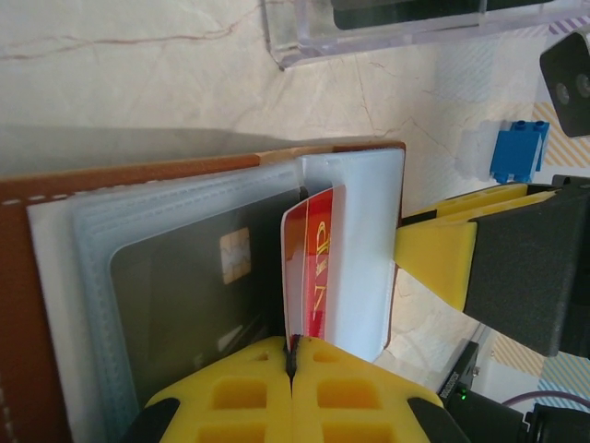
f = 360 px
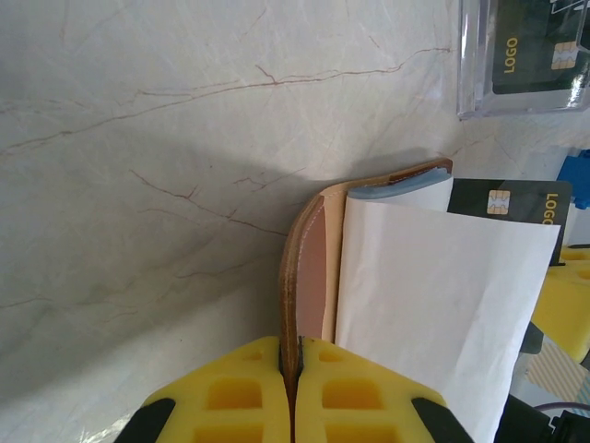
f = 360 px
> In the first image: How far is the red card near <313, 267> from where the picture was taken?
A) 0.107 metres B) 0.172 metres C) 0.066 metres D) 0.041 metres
A
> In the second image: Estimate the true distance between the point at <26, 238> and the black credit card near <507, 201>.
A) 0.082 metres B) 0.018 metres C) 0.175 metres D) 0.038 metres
C
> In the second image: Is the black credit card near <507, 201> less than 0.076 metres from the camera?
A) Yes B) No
B
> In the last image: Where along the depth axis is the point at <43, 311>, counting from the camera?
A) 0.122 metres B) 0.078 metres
B
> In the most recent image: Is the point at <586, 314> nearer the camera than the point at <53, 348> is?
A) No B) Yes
A
